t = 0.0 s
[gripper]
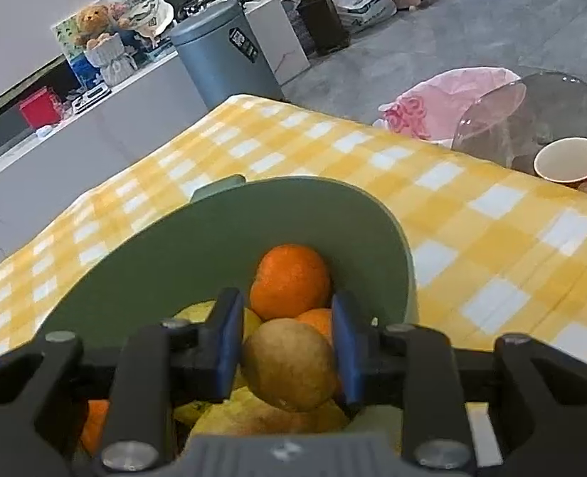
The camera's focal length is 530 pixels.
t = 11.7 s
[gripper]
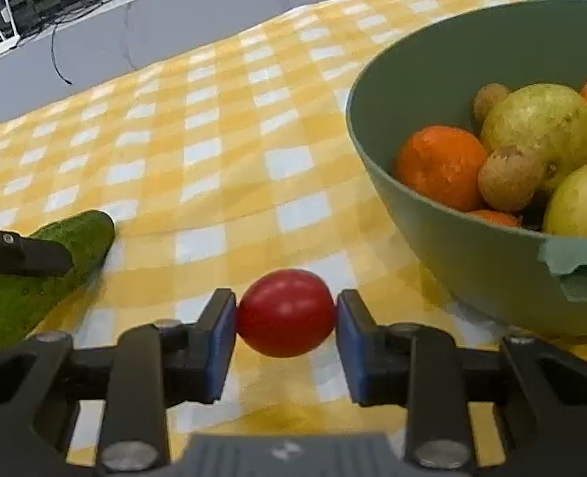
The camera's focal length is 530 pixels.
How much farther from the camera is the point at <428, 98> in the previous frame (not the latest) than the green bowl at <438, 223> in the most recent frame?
70.8 centimeters
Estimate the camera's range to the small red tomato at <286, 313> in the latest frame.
approximately 13.9 centimeters
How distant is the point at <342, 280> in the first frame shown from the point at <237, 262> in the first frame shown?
approximately 6.4 centimeters
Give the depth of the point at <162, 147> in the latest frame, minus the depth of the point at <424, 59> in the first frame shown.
-116.3 centimeters
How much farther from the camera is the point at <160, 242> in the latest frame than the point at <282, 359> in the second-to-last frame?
19.5 centimeters
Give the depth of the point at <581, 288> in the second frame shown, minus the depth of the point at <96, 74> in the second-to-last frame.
-167.4 centimeters
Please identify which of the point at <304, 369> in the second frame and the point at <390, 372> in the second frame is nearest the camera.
the point at <390, 372> in the second frame
